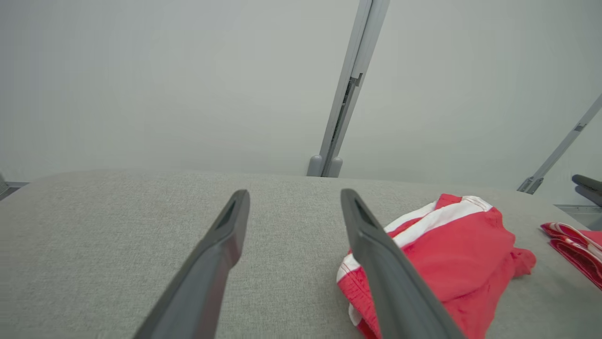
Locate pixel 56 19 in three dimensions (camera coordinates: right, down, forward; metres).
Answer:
(-0.534, -0.351, 0.465)

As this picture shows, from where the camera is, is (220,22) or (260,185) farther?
(220,22)

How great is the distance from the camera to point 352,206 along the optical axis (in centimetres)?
9.2

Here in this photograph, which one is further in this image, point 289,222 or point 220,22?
point 220,22

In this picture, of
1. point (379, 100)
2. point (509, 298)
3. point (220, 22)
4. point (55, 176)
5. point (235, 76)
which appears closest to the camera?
point (509, 298)

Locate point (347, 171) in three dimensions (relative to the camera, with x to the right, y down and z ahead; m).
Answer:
(0.170, -0.028, 0.827)

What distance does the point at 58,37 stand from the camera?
0.486 metres

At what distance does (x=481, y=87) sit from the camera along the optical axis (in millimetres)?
723

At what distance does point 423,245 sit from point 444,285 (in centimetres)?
5.5

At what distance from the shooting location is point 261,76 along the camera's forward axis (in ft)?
2.008

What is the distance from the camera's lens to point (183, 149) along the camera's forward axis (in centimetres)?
69.3

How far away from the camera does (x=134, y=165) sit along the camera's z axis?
2.293ft

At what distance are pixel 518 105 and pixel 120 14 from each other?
1.212 meters

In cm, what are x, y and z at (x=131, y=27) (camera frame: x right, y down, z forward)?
(-38.4, -34.6, 50.5)

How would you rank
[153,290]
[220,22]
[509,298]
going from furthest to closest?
[220,22] → [509,298] → [153,290]

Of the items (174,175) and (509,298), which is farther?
(174,175)

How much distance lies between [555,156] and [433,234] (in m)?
1.173

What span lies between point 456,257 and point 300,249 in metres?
0.170

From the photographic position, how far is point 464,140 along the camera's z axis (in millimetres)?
830

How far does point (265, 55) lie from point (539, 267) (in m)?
0.679

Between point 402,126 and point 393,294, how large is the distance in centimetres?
78.9

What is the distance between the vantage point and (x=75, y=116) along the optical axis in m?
0.591

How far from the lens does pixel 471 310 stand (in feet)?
0.659
